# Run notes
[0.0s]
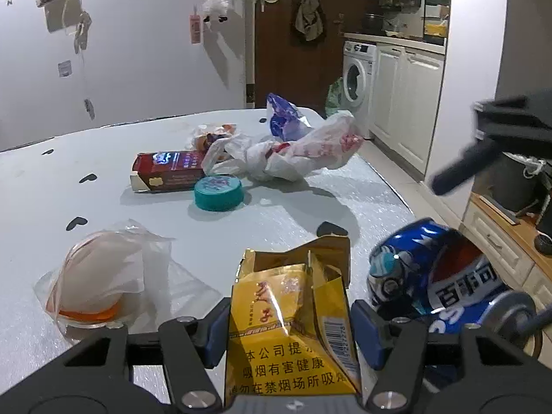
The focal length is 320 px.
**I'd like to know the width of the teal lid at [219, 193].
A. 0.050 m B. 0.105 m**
A.

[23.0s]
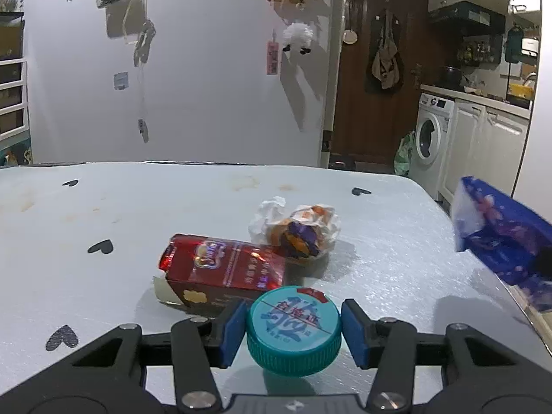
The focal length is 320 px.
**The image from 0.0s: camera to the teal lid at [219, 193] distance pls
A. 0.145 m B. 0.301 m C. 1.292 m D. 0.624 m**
B.

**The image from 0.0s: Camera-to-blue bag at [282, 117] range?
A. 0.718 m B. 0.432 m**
B.

